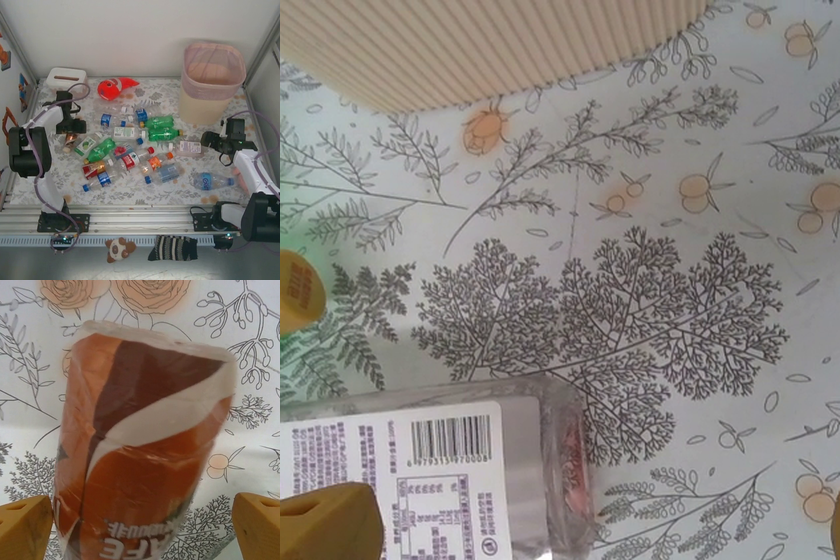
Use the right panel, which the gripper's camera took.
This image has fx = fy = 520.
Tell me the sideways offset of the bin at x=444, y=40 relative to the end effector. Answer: The horizontal offset in the image from the tool tip to the bin at x=444, y=40 is 0.056 m to the left.
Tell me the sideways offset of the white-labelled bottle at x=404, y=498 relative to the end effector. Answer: The horizontal offset in the image from the tool tip to the white-labelled bottle at x=404, y=498 is 0.063 m to the left.
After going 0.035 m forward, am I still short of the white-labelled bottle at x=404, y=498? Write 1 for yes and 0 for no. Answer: 1
